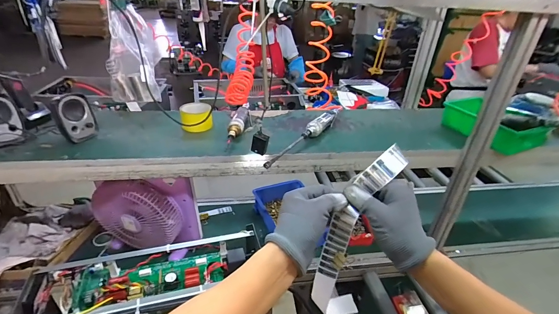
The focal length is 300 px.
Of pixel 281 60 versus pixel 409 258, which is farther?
pixel 281 60

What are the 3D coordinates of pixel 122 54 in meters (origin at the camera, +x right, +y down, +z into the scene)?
(-0.464, -0.305, 0.886)

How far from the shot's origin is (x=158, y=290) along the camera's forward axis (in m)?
0.586

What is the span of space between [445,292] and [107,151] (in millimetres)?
737

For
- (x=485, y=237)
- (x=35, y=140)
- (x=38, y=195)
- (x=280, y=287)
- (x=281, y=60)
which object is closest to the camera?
(x=280, y=287)

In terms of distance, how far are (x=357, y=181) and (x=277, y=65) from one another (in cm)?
186.4

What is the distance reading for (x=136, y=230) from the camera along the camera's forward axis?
34.10 inches

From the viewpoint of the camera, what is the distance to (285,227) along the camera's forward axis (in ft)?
1.100

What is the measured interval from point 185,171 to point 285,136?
0.953 ft

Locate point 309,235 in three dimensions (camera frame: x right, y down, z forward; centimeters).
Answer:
(3.3, 8.6, 33.0)

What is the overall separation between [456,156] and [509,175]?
0.947 m

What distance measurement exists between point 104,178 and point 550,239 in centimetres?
168.8

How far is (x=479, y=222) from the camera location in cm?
119.1

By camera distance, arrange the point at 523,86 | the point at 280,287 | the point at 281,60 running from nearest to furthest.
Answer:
1. the point at 280,287
2. the point at 523,86
3. the point at 281,60

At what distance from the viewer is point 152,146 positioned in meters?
0.749

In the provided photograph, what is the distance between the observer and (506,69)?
710 millimetres

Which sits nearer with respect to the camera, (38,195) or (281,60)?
(38,195)

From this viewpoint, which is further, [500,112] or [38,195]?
[38,195]

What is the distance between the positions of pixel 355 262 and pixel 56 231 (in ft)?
3.121

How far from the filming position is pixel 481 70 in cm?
211.1

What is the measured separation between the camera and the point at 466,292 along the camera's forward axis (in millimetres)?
336

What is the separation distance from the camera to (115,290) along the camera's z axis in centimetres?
54.2

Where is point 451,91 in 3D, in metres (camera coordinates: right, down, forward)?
(1.240, -0.470, 2.156)
